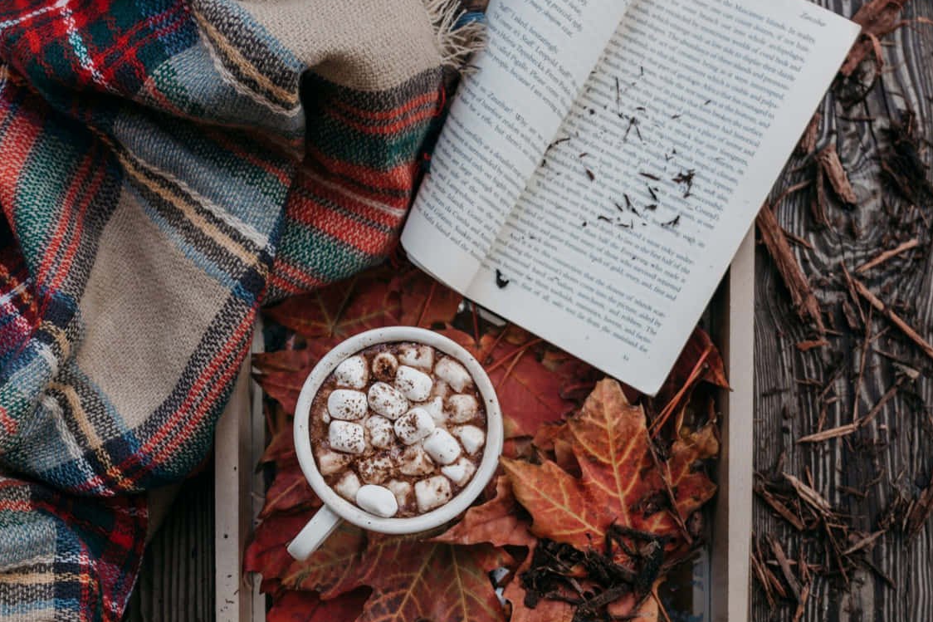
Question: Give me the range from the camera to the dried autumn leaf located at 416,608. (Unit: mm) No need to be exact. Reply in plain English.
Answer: The z-distance from the camera to the dried autumn leaf located at 416,608 is 551 millimetres.

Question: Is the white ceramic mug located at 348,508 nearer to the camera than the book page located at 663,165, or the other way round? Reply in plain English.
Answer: Measured from the camera, the closer of the book page located at 663,165 and the white ceramic mug located at 348,508 is the white ceramic mug.

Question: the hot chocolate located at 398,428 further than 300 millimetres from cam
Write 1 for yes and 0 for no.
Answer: 1

